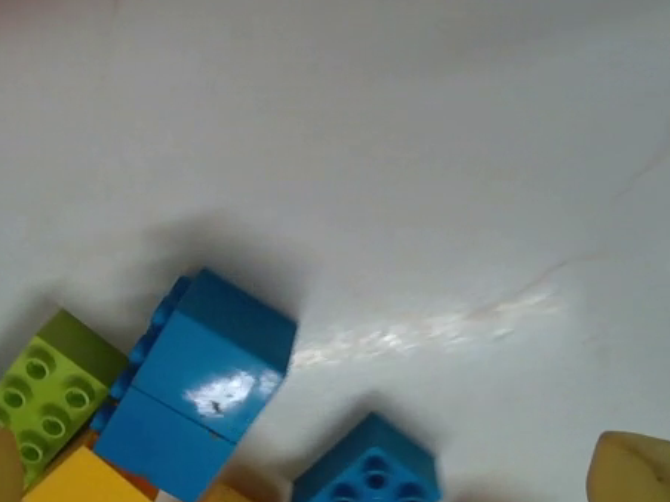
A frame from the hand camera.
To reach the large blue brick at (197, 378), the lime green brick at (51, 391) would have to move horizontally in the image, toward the right.
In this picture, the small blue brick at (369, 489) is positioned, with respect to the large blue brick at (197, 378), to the right.
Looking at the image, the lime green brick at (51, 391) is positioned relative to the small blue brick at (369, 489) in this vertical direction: up.
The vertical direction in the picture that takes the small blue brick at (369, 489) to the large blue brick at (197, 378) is up.
